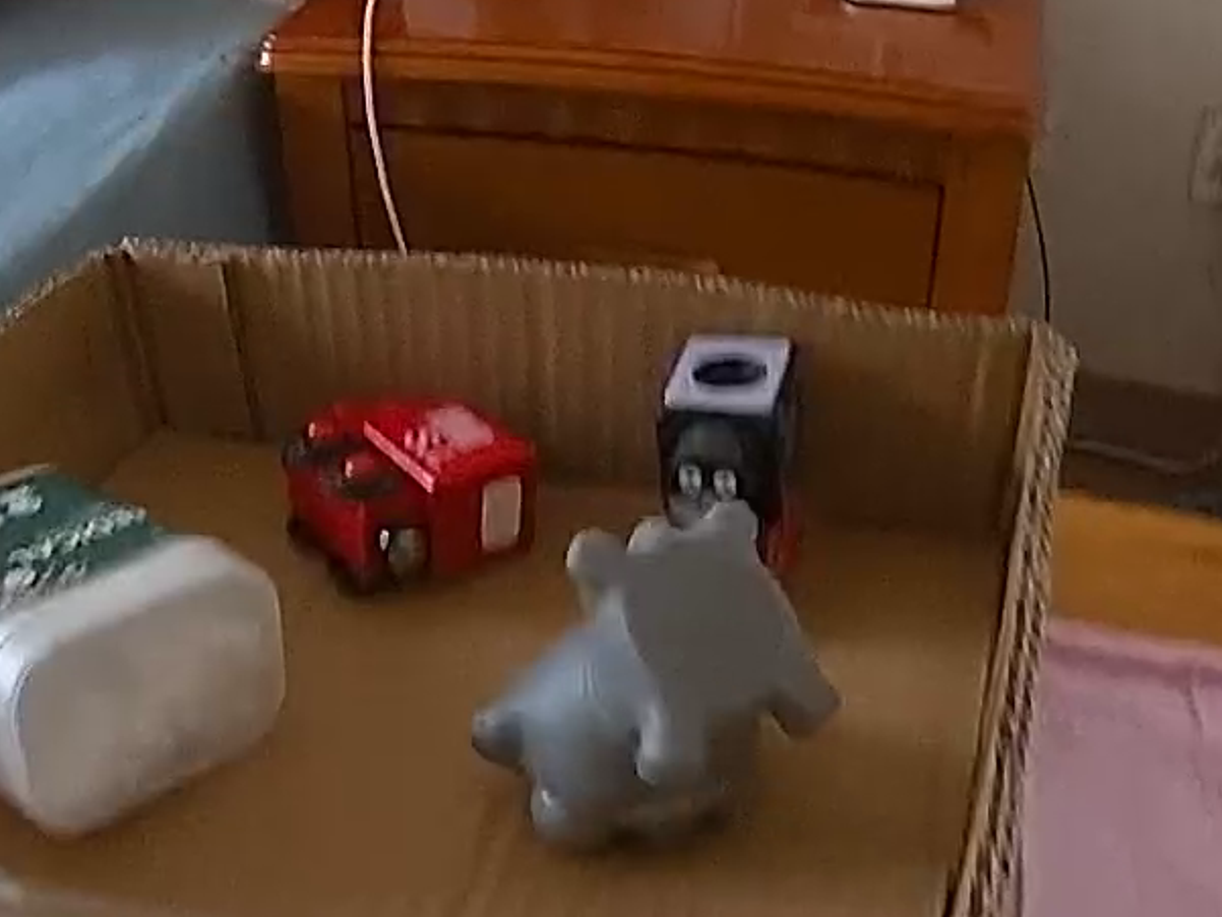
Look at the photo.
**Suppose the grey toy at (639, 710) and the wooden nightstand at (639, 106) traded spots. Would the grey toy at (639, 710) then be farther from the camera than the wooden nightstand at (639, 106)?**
Yes

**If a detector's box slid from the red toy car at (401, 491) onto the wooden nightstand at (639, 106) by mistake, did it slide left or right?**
Right

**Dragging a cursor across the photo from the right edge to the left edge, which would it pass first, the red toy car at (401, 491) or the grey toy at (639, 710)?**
The grey toy

